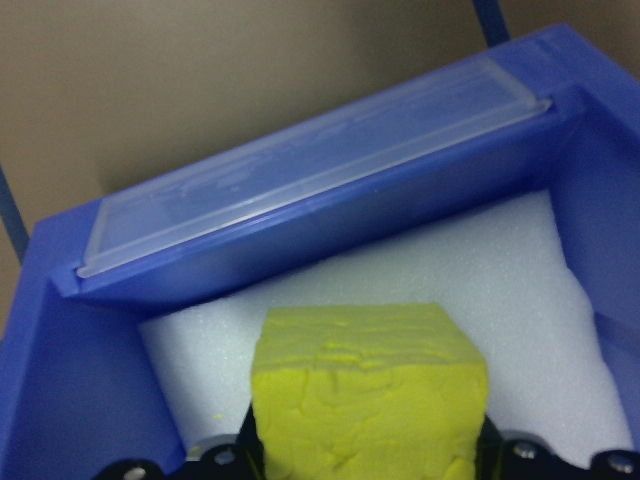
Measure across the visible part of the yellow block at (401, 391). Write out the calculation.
Real size ≈ 6.7 cm
Edges: (251, 391), (488, 391)
Size in pixels = 488 − 251 = 237 px
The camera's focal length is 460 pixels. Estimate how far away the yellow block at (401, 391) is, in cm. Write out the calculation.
Distance = focal length × real size / size in pixels = 460 × 6.7 / 237 = 13.0 cm
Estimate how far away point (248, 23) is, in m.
0.21
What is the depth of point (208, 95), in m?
0.22
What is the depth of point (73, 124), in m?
0.22
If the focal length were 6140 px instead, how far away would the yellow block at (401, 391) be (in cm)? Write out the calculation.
Distance = focal length × real size / size in pixels = 6140 × 6.7 / 237 = 173.6 cm
